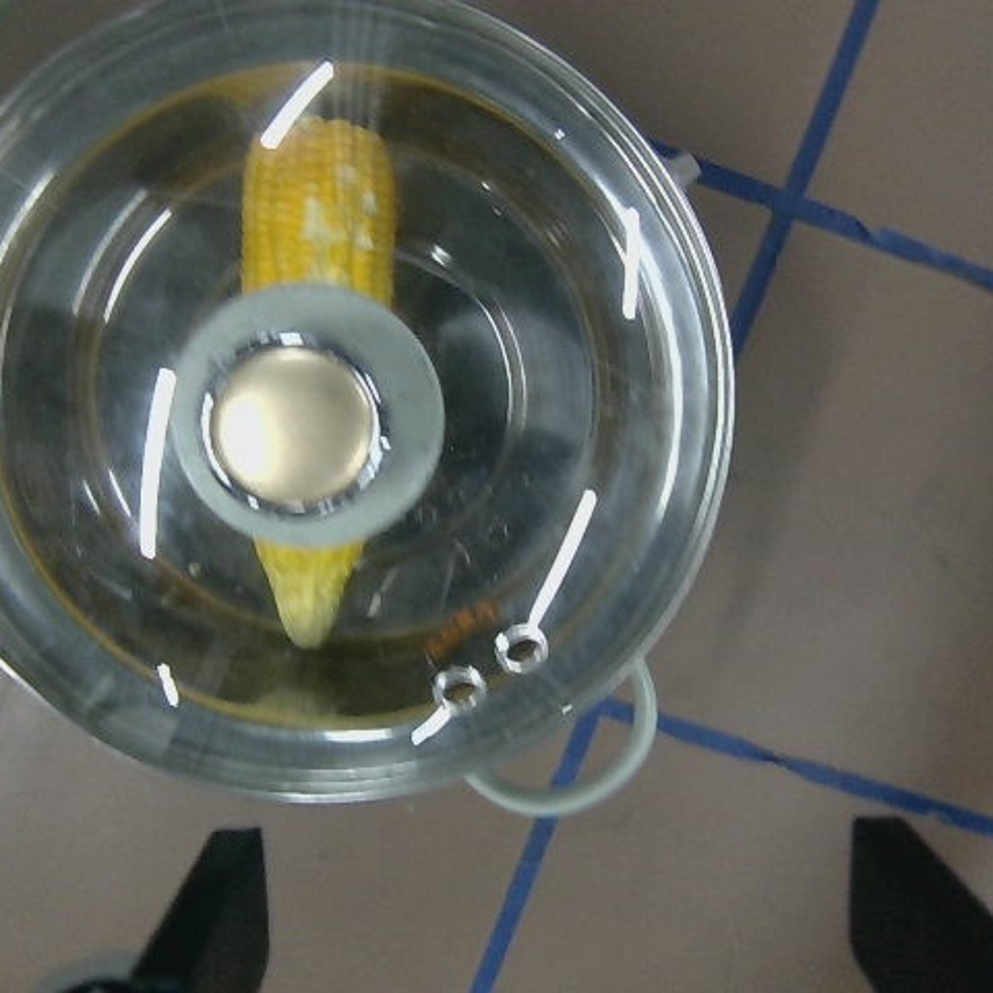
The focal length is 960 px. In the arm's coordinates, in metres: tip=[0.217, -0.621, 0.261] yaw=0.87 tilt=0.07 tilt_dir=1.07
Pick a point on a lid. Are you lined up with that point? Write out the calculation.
Lid: pixel (313, 381)
Going straight down, the gripper lands at: (480, 602)
Offset right in the picture ≈ -0.044 m
Offset up in the picture ≈ 0.080 m
Picture right, in the arm's axes = (cos(yaw), sin(yaw)) = (cos(0.87), sin(0.87)) = (0.645, 0.764)
Picture up, in the arm's axes = (-sin(yaw), cos(yaw)) = (-0.764, 0.645)
Move = offset right × picture right + offset up × picture up = -0.044 × (0.645, 0.764) + 0.080 × (-0.764, 0.645) = (-0.089, 0.018) m
New position = tip + move = (0.217, -0.621) + (-0.089, 0.018) = (0.128, -0.603) m
Distance to move = √((-0.089)² + 0.018²) = 0.091 m
Lined up (within 0.02 m)? 0.091 ≥ 0.02, so no
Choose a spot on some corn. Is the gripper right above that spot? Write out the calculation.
Corn: pixel (317, 195)
Going straight down, the gripper lands at: (480, 602)
Offset right in the picture ≈ -0.051 m
Offset up in the picture ≈ 0.141 m
Picture right, in the arm's axes = (cos(yaw), sin(yaw)) = (cos(0.87), sin(0.87)) = (0.645, 0.764)
Picture up, in the arm's axes = (-sin(yaw), cos(yaw)) = (-0.764, 0.645)
Move = offset right × picture right + offset up × picture up = -0.051 × (0.645, 0.764) + 0.141 × (-0.764, 0.645) = (-0.141, 0.052) m
New position = tip + move = (0.217, -0.621) + (-0.141, 0.052) = (0.076, -0.569) m
Distance to move = √((-0.141)² + 0.052²) = 0.150 m
Lined up (within 0.02 m)? 0.150 ≥ 0.02, so no
